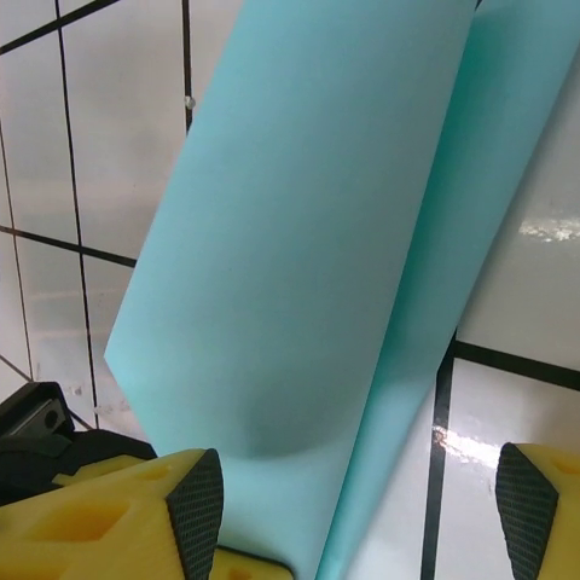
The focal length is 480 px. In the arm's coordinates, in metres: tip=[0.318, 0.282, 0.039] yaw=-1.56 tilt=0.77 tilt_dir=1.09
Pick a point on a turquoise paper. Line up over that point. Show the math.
Turquoise paper: at (522, 42)
Going straight down, the gripper lands at: (432, 427)
Offset right in the picture ≈ 0.022 m
Offset up in the picture ≈ 0.079 m
Picture right, in the arm's axes = (cos(yaw), sin(yaw)) = (cos(-1.56), sin(-1.56)) = (0.011, -1.000)
Picture up, in the arm's axes = (-sin(yaw), cos(yaw)) = (1.000, 0.011)
Move = offset right × picture right + offset up × picture up = 0.022 × (0.011, -1.000) + 0.079 × (1.000, 0.011) = (0.079, -0.021) m
New position = tip + move = (0.318, 0.282) + (0.079, -0.021) = (0.397, 0.261) m
Length of the move = √(0.079² + (-0.021)²) = 0.082 m
Lined up to begin with (within 0.02 m)? 0.082 ≥ 0.02, so no
